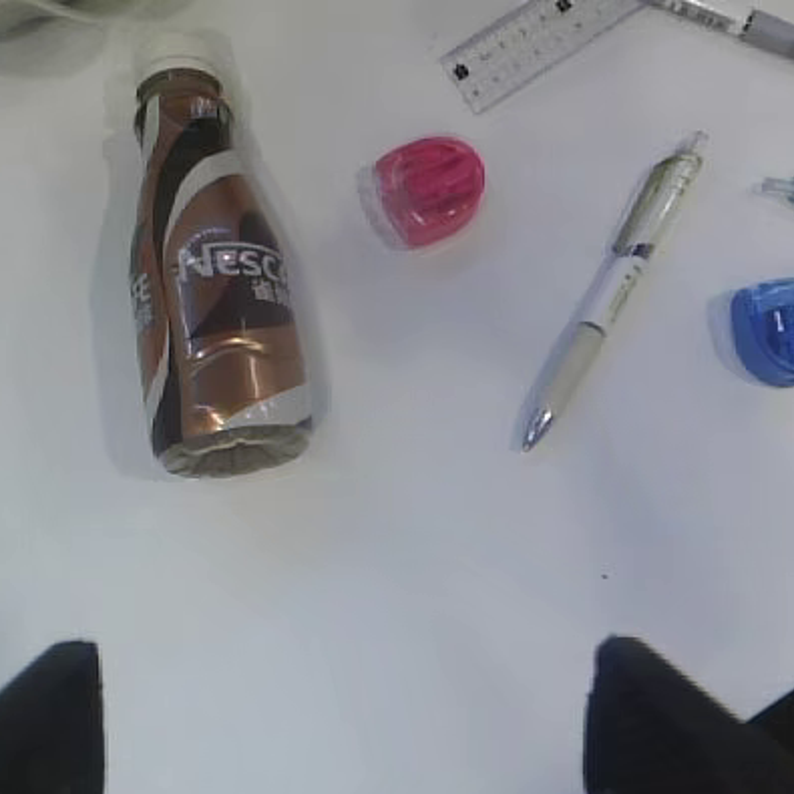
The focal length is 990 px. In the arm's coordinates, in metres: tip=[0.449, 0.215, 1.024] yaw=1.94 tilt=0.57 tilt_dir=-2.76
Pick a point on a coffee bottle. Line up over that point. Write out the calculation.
Coffee bottle: at (222, 366)
Where the gripper would land: (338, 674)
Offset right in the image ~ -0.041 m
Offset up in the image ~ 0.100 m
Image right, in the arm's axes = (cos(yaw), sin(yaw)) = (cos(1.94), sin(1.94)) = (-0.361, 0.933)
Image up, in the arm's axes = (-sin(yaw), cos(yaw)) = (-0.933, -0.361)
Move = offset right * image right + offset up * image up = -0.041 * (-0.361, 0.933) + 0.100 * (-0.933, -0.361) = (-0.078, -0.074) m
Target = tip + move = (0.449, 0.215) + (-0.078, -0.074) = (0.371, 0.141) m
Distance to move = sqrt((-0.078)**2 + (-0.074)**2) = 0.108 m
Lined up already (within 0.02 m)? 0.108 >= 0.02, so no
